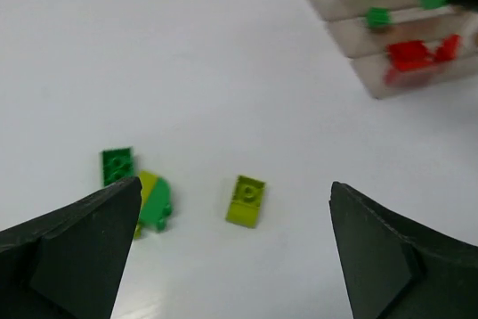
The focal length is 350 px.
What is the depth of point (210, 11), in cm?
51.8
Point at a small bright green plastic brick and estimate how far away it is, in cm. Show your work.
Location: (242, 212)
Opposite edges: (240, 225), (252, 178)
Span in the image = √((252 − 240)² + (225 − 178)²) = 49 px
Physical span ≈ 5.1 cm
Depth = focal length × physical span / span in the image = 350 × 5.1 / 49 = 36.4 cm
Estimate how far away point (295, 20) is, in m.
0.54
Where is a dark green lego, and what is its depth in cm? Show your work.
Location: (117, 166)
Opposite edges: (102, 168), (132, 165)
Span in the image = √((132 − 102)² + (168 − 165)²) = 30 px
Physical span ≈ 3.0 cm
Depth = focal length × physical span / span in the image = 350 × 3.0 / 30 = 35.0 cm
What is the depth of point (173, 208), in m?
0.37
